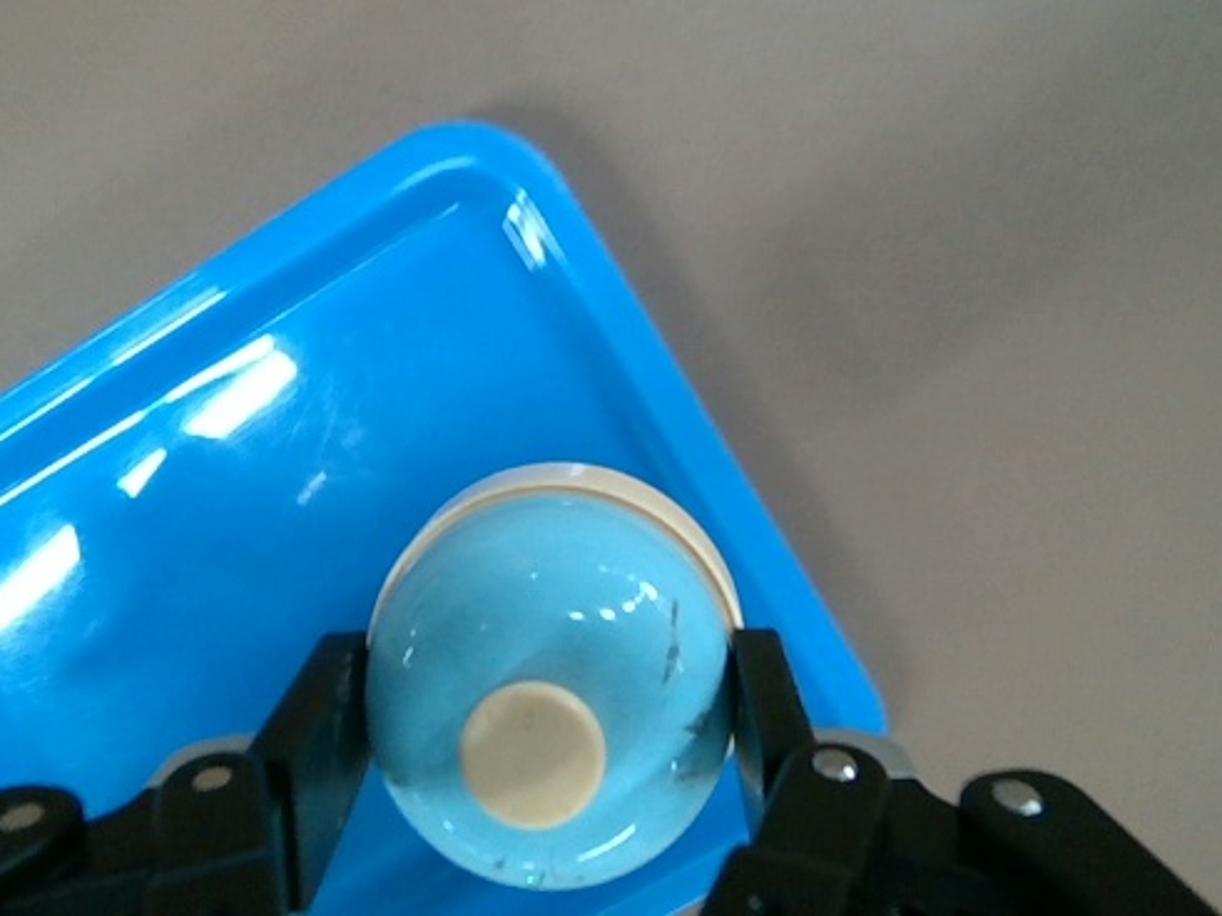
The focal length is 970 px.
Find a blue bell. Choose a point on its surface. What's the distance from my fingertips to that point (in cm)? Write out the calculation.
Where the fingertips would meet: pixel (547, 673), depth ≈ 16.4 cm
Blue bell: pixel (548, 680), depth ≈ 12.9 cm
Ahead = object depth - fingertip depth = 12.9 - 16.4 = -3.5 cm
Right of the fingertips ≈ 0.3 cm
Down from the fingertips ≈ -1.2 cm
Straight-line distance = √(ahead² + right² + down²) = √((-3.5)² + 0.3² + (-1.2)²) = 3.7 cm
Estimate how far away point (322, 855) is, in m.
0.129
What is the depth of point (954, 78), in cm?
31.6
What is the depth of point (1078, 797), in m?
0.105
